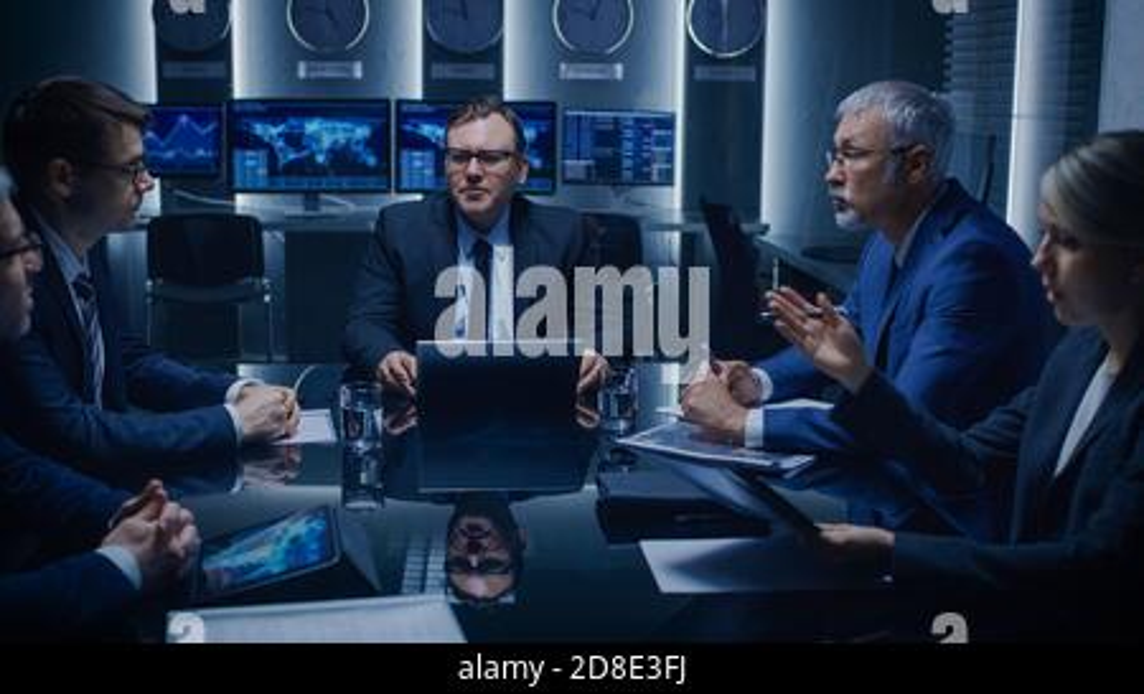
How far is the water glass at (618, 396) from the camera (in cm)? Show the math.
Opposite edges: (618, 366), (618, 434)
Actual span ≈ 12.5 cm
Apparent span = 434 - 366 = 68 px
Focal length ≈ 1310 px
Depth = focal length * actual span / apparent span = 1310 * 12.5 / 68 = 240.8 cm
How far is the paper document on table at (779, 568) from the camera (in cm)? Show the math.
Opposite edges: (654, 580), (882, 572)
Actual span ≈ 28.0 cm
Apparent span = sqrt((882 - 654)^2 + (580 - 572)^2) = 228 px
Depth = focal length * actual span / apparent span = 1310 * 28.0 / 228 = 160.9 cm
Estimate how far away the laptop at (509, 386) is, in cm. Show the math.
Opposite edges: (416, 386), (576, 391)
Actual span ≈ 27.8 cm
Apparent span = sqrt((576 - 416)^2 + (391 - 386)^2) = 160 px
Depth = focal length * actual span / apparent span = 1310 * 27.8 / 160 = 227.6 cm
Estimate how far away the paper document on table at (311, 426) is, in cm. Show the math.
Opposite edges: (278, 440), (337, 439)
Actual span ≈ 10.6 cm
Apparent span = sqrt((337 - 278)^2 + (440 - 439)^2) = 59 px
Depth = focal length * actual span / apparent span = 1310 * 10.6 / 59 = 235.4 cm
